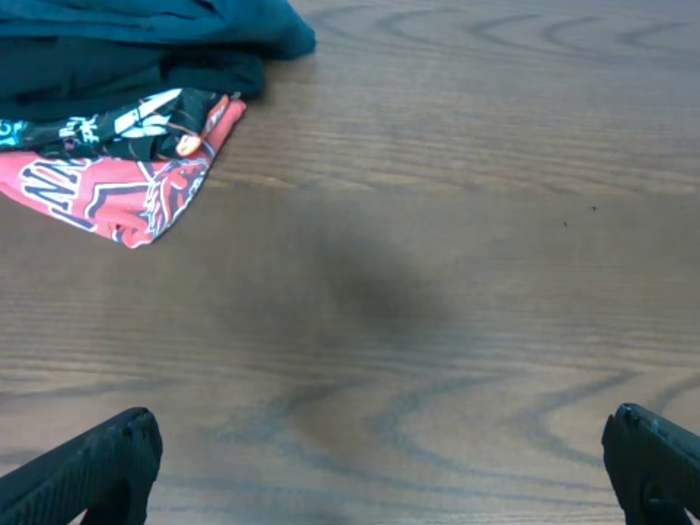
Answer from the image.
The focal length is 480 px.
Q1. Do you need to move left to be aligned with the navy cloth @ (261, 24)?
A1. yes

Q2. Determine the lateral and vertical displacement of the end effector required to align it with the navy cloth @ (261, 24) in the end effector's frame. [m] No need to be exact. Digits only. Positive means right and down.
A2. [-0.10, -0.08]

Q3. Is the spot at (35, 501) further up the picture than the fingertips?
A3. no

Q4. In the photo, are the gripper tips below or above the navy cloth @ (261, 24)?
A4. below

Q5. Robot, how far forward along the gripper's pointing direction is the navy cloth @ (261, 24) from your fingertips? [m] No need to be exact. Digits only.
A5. 0.38

